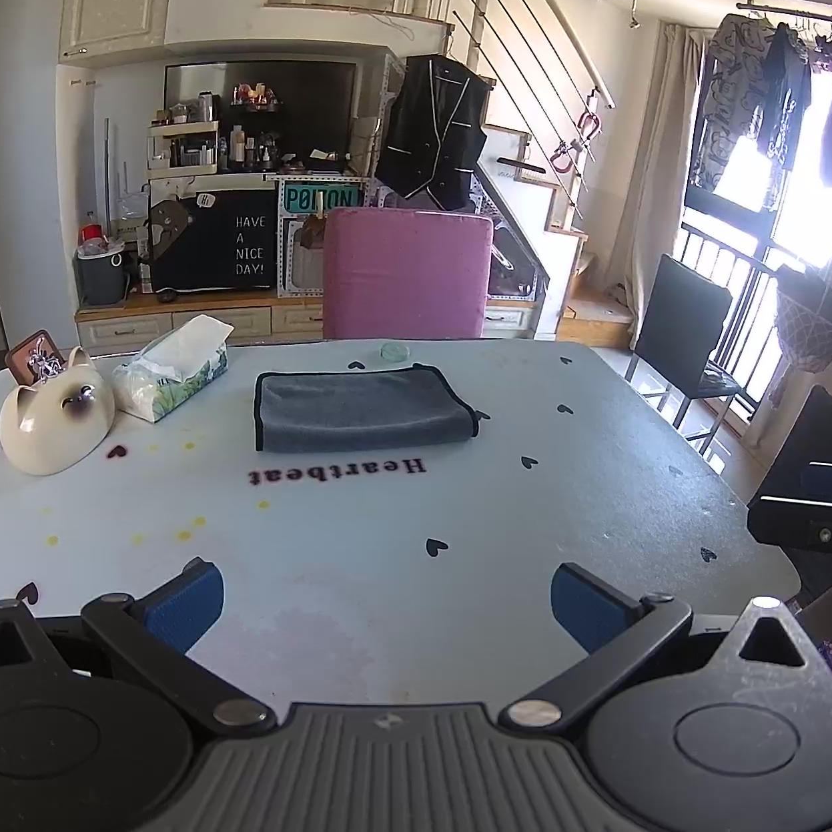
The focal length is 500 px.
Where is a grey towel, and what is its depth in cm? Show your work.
Pixel: (358, 412)
Endpoints: (253, 415), (466, 403)
Size in pixels = sqrt((466 - 253)**2 + (415 - 403)**2) = 213 px
Real size ~ 29.9 cm
Depth = focal length * real size / size in pixels = 500 * 29.9 / 213 = 70.2 cm
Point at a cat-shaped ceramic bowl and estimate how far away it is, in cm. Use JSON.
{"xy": [55, 419], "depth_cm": 51.1}
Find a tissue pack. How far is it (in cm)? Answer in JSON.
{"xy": [175, 379], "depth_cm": 63.1}
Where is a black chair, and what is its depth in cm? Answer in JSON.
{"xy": [688, 339], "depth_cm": 163.2}
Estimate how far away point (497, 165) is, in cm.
202.9
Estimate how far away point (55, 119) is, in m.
1.394
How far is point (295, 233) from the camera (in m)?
2.056
